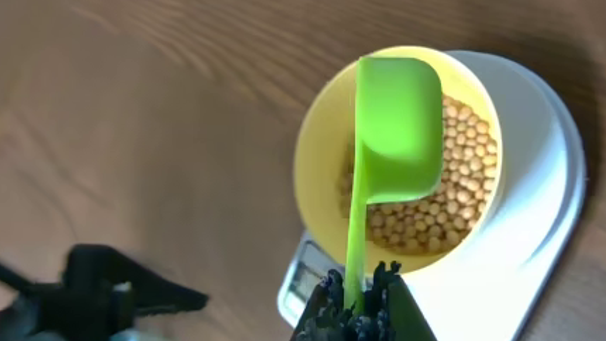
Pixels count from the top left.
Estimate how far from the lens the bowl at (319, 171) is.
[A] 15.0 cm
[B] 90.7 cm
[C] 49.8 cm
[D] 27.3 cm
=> [D] 27.3 cm
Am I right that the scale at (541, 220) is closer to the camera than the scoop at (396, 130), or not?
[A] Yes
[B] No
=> [B] No
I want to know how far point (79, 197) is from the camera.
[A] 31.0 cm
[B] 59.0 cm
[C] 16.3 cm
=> [B] 59.0 cm
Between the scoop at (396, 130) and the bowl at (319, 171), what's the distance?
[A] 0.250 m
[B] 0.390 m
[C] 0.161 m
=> [C] 0.161 m
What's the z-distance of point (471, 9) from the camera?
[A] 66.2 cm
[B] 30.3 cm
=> [B] 30.3 cm
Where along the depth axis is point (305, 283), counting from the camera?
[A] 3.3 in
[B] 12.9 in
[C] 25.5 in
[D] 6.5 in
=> [B] 12.9 in
